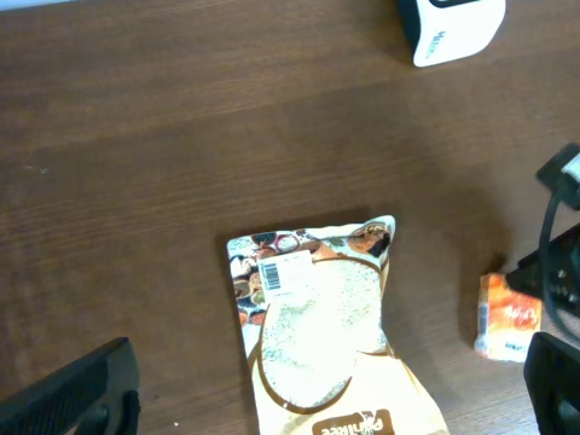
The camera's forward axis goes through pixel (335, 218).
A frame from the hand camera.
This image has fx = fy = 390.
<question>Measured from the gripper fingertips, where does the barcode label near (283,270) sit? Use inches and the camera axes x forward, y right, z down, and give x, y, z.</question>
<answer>(10.3, -1.8, 0.5)</answer>
